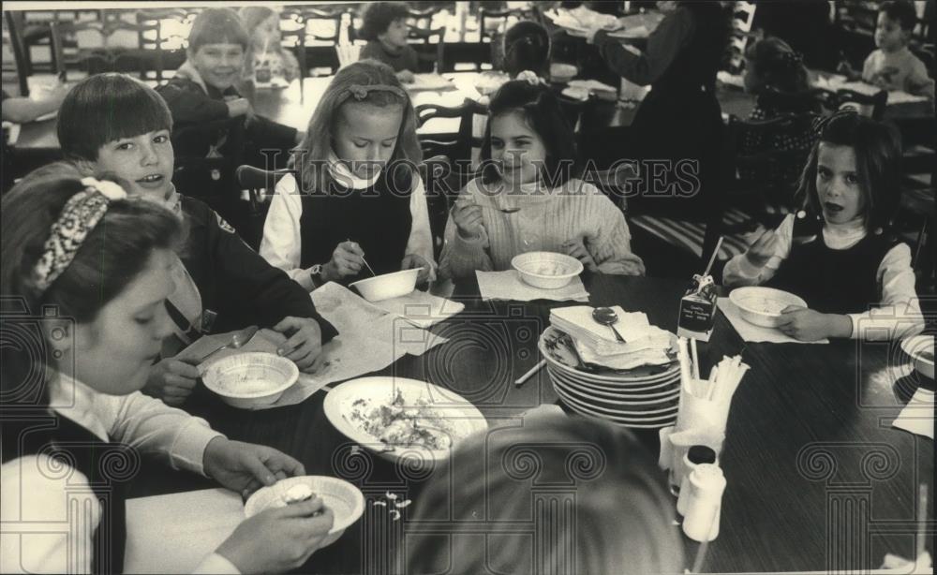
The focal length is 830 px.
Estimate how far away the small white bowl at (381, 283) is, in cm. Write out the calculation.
Edges: (350, 286), (420, 270)
Actual size: about 16.5 cm
Size in the image = sqrt((420 - 350)^2 + (286 - 270)^2) = 72 px
Depth = focal length * actual size / size in the image = 830 * 16.5 / 72 = 190.2 cm
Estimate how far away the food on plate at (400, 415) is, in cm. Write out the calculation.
Edges: (348, 416), (444, 420)
Actual size: about 16.6 cm
Size in the image = sqrt((444 - 348)^2 + (420 - 416)^2) = 96 px
Depth = focal length * actual size / size in the image = 830 * 16.6 / 96 = 143.5 cm
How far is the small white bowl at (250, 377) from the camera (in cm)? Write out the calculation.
Edges: (201, 378), (298, 378)
Actual size: about 18.2 cm
Size in the image = 298 - 201 = 97 px
Depth = focal length * actual size / size in the image = 830 * 18.2 / 97 = 155.7 cm
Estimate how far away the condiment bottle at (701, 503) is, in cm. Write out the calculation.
Edges: (709, 463), (697, 542)
Actual size: about 11.4 cm
Size in the image = sqrt((709 - 697)^2 + (542 - 463)^2) = 80 px
Depth = focal length * actual size / size in the image = 830 * 11.4 / 80 = 118.3 cm
